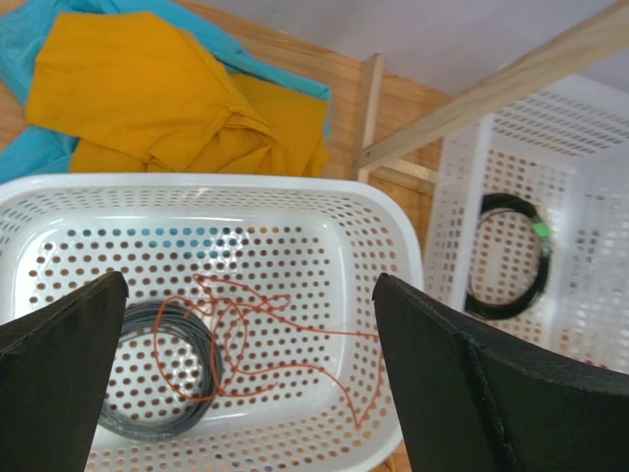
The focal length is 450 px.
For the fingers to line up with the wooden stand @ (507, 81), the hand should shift 173 mm right.
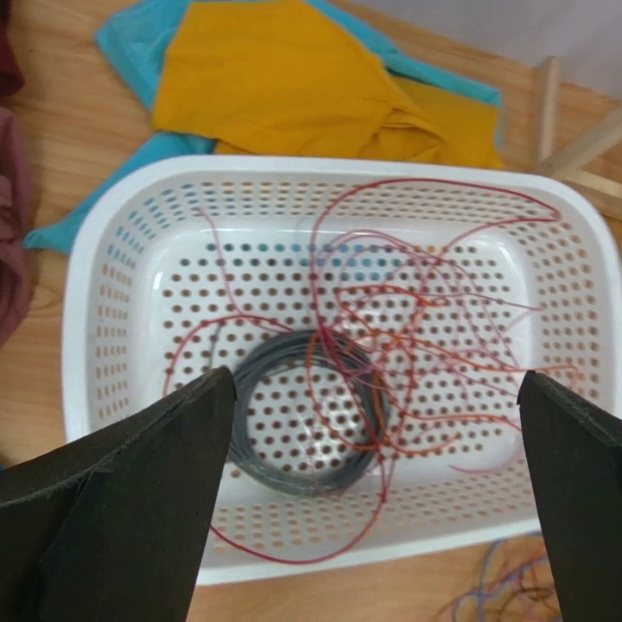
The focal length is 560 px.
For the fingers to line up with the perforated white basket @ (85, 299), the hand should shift 154 mm left.
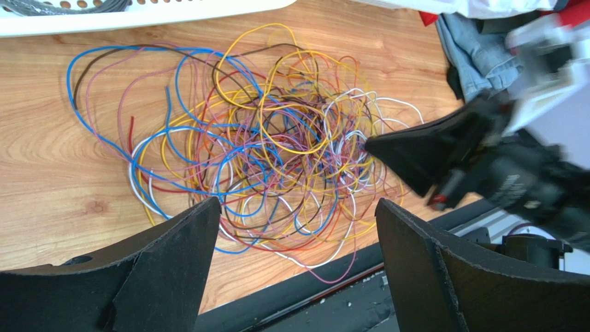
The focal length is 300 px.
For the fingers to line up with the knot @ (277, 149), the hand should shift 25 mm left.
